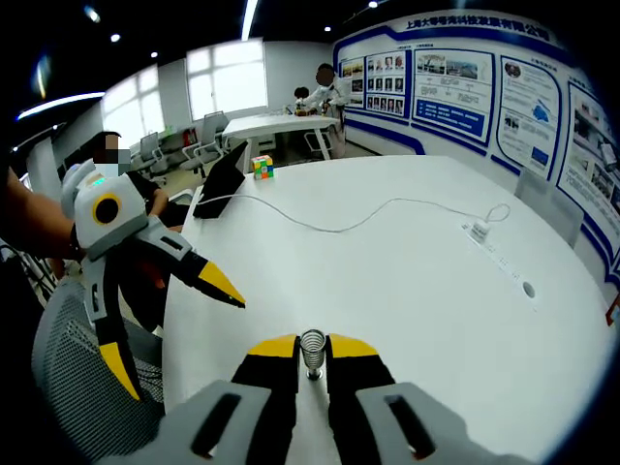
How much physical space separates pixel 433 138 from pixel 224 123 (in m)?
3.15

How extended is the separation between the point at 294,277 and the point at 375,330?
0.13 metres

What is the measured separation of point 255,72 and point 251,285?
176.87 inches

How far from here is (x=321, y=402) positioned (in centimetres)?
15.4

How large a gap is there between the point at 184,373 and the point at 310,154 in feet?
8.27

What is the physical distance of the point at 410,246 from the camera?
326 millimetres

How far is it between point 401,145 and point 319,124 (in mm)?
1493

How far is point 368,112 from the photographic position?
3.01m

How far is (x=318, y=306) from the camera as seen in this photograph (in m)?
0.25

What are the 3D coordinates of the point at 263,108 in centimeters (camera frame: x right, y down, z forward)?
(-103.8, -271.7, 354.3)

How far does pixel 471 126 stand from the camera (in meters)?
1.40

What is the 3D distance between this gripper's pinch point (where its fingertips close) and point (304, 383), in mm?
97

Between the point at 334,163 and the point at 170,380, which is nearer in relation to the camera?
the point at 170,380

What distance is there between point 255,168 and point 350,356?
0.57 meters

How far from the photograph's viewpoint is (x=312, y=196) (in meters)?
0.47

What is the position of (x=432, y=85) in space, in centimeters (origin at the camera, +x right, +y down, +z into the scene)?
(142.1, -183.9, 160.6)

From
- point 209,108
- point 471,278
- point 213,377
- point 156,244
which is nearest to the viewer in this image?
point 156,244

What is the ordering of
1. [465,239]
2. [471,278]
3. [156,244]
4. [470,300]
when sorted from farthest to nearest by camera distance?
[465,239] → [471,278] → [470,300] → [156,244]

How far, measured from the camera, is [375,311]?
0.776ft

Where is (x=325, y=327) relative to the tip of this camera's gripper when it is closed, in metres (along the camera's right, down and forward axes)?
(0.010, 0.042, 0.097)

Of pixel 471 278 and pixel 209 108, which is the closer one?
pixel 471 278

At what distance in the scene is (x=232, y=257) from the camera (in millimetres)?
320

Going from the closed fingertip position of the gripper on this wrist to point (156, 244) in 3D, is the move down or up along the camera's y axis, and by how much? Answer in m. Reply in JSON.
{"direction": "up", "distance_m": 0.057}

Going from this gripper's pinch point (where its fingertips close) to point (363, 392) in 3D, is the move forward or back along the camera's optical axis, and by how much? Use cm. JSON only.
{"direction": "back", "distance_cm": 7.5}

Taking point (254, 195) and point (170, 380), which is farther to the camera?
point (254, 195)

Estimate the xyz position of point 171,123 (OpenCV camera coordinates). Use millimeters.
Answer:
(-2901, -2370, 2920)

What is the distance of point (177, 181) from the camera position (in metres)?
2.78
